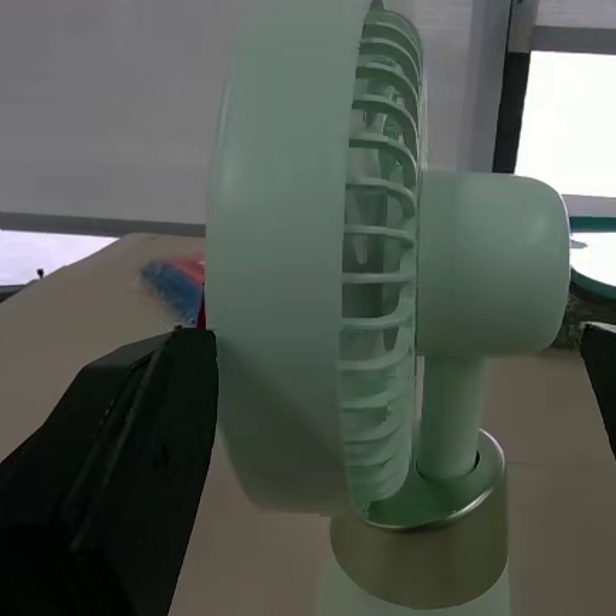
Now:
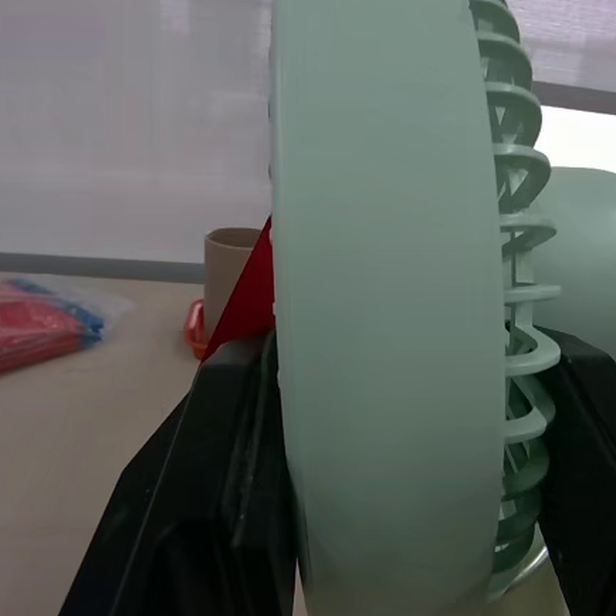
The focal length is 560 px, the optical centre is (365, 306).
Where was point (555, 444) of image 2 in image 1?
on the gripper
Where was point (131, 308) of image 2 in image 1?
hidden
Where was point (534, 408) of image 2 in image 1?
on the gripper
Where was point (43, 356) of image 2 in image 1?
hidden
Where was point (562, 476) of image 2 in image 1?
on the gripper
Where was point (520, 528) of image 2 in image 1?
on the gripper
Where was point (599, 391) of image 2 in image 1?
on the gripper
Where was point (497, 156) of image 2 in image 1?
on the gripper
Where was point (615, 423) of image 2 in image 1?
on the gripper
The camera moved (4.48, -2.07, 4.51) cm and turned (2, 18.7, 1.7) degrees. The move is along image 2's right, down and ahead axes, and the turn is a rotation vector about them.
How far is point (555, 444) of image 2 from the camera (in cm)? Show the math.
In image 1: it moves with the camera, so can't triangulate
Depth ≈ 7.3 cm
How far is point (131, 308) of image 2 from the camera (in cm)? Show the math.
In image 1: hidden, so can't triangulate
Depth ≈ 54.7 cm
